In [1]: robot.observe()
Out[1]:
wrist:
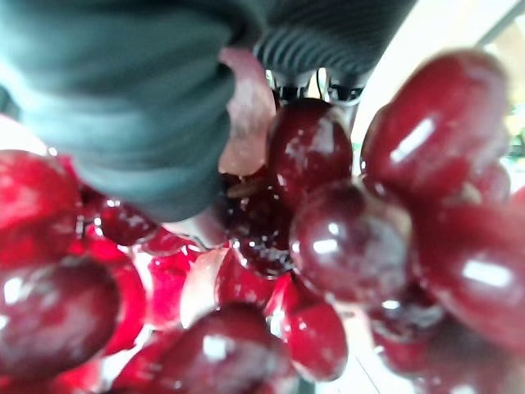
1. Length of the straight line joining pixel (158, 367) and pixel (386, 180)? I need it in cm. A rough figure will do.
About 7 centimeters
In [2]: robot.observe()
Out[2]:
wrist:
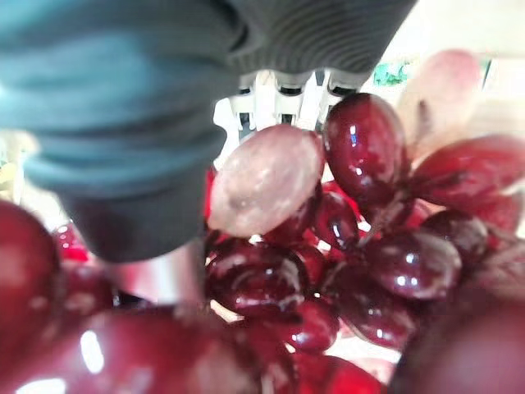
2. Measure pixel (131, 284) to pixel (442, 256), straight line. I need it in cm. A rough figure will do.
About 9 centimeters
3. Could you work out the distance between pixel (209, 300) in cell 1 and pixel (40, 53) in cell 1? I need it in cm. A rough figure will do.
About 8 centimeters
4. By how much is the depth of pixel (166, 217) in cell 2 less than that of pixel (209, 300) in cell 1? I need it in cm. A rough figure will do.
3 centimeters
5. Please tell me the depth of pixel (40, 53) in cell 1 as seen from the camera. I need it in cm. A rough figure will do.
About 4 centimeters
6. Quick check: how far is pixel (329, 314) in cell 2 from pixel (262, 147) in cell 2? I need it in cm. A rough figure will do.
About 7 centimeters
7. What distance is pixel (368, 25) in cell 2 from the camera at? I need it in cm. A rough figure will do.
About 7 centimeters
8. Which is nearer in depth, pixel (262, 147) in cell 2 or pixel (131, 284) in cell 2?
Pixel (131, 284) in cell 2
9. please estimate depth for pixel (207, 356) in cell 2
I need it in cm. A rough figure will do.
About 6 centimeters
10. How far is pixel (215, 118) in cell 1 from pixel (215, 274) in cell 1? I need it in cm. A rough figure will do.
About 6 centimeters
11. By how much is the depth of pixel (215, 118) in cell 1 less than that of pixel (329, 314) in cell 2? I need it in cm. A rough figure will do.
4 centimeters
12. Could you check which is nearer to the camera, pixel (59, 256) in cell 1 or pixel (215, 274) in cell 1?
Pixel (59, 256) in cell 1
